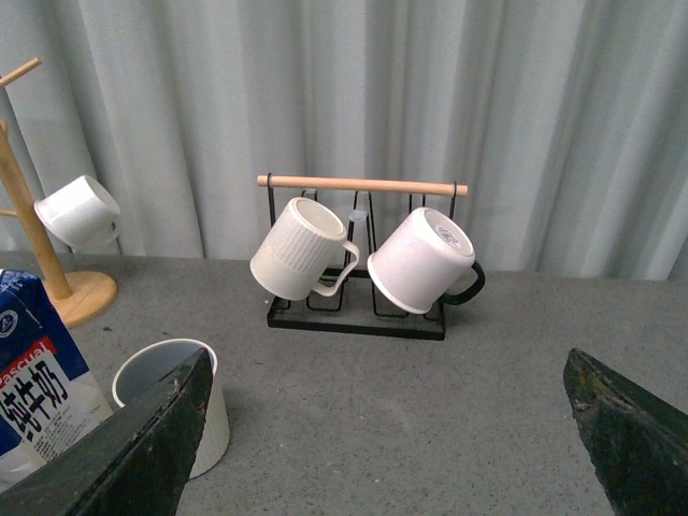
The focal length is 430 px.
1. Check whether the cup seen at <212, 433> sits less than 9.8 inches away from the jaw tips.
No.
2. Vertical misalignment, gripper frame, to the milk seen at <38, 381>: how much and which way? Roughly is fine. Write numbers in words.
Down: five inches.
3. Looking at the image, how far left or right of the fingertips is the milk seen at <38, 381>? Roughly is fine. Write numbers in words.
Left: eight inches.
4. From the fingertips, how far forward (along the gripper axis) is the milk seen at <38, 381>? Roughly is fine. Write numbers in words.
Five inches.
